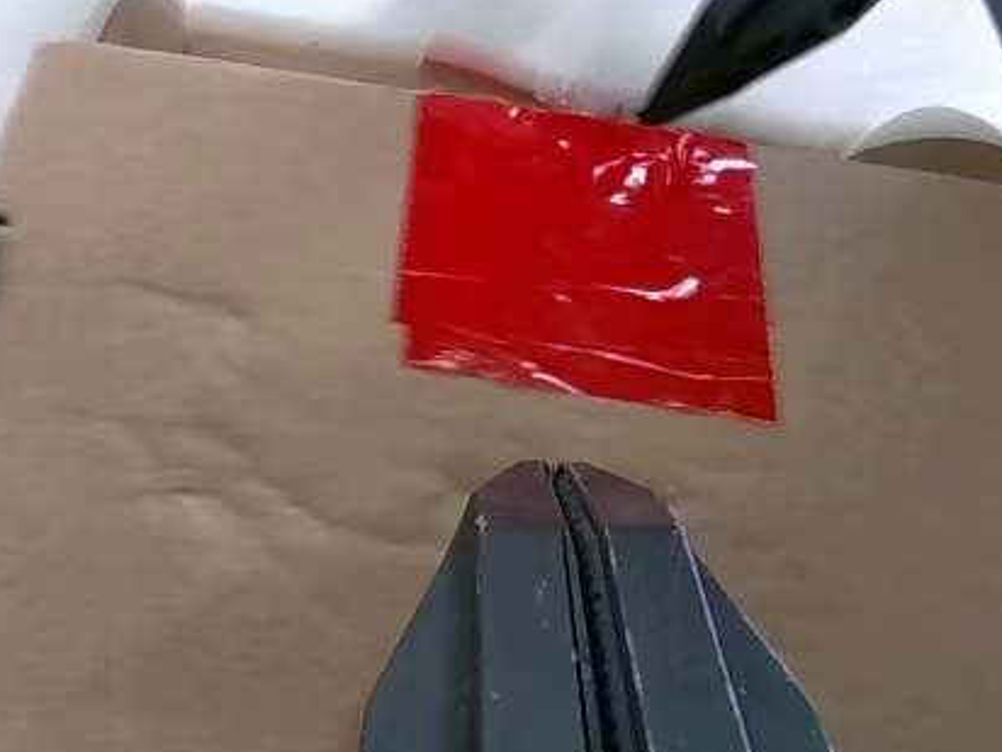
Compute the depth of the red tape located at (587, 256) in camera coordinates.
approximately 114 mm
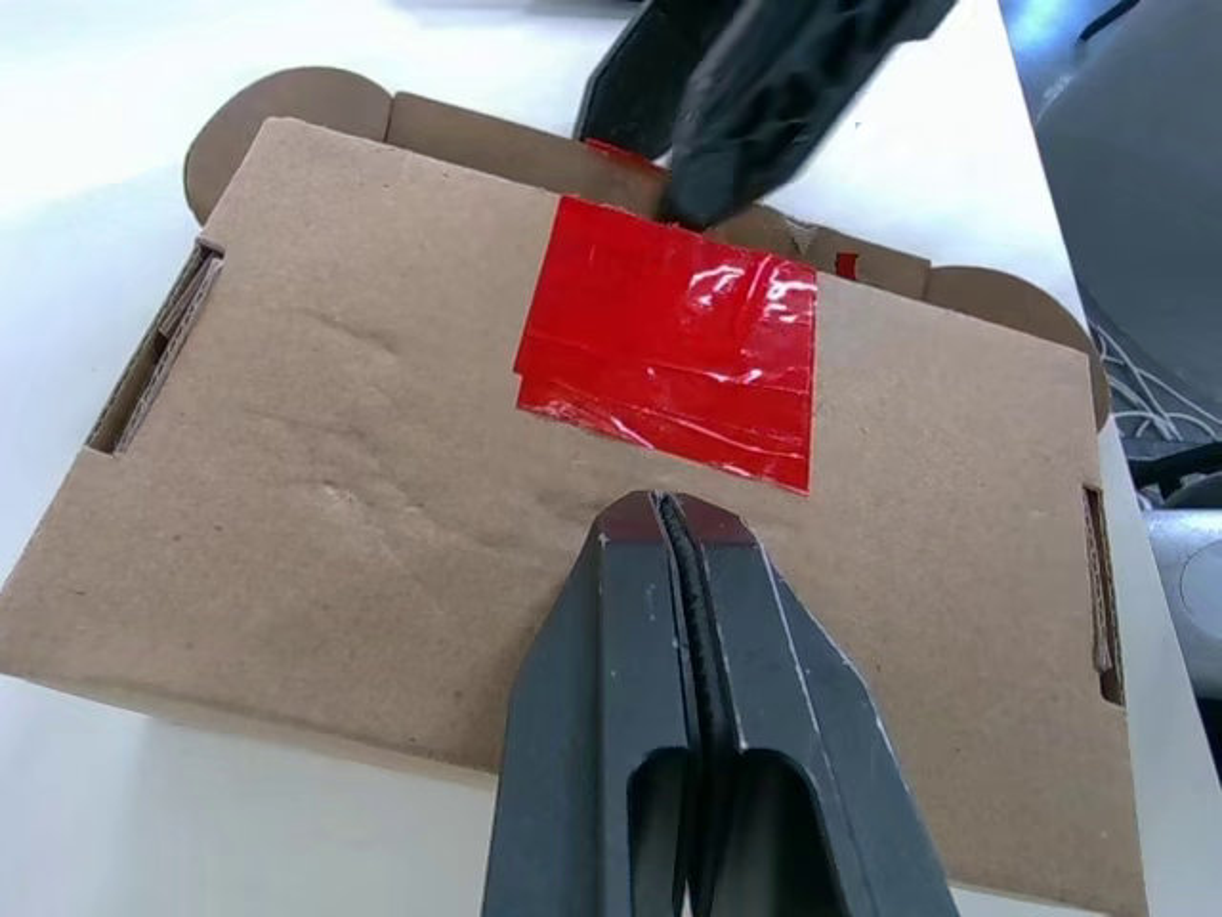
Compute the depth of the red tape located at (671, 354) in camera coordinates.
approximately 117 mm
